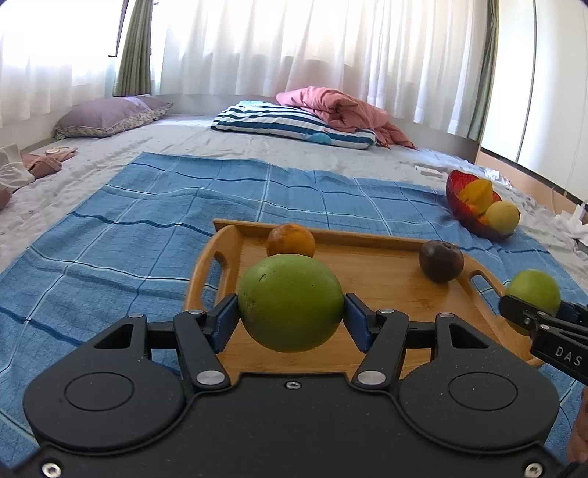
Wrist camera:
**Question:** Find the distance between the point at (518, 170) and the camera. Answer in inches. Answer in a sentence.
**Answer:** In camera coordinates, the point at (518, 170) has a depth of 43.6 inches.

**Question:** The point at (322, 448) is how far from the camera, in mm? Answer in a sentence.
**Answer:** From where the picture was taken, the point at (322, 448) is about 39 millimeters away.

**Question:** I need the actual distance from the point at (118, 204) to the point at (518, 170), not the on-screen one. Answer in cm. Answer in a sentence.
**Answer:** The actual distance between the point at (118, 204) and the point at (518, 170) is close to 172.3 centimeters.

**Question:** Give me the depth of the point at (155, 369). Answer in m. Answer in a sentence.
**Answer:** The point at (155, 369) is at a depth of 0.058 meters.

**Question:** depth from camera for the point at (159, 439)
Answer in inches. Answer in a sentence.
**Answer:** Measured from the camera, the point at (159, 439) is 1.5 inches away.

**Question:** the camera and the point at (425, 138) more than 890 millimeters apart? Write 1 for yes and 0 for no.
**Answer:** 1

